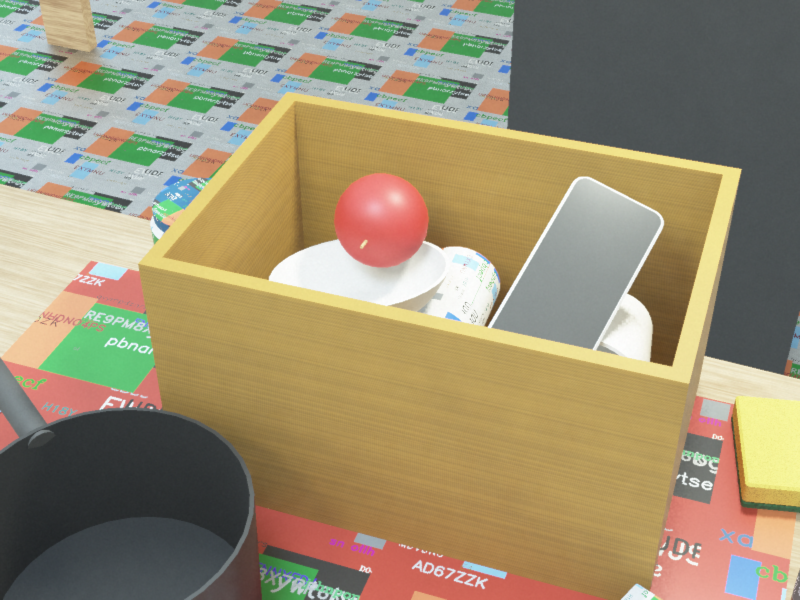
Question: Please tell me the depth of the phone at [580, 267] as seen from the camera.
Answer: 35.4 inches

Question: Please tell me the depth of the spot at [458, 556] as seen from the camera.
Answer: 36.2 inches

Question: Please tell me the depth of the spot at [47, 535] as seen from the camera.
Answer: 36.2 inches

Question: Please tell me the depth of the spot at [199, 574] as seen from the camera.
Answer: 35.7 inches

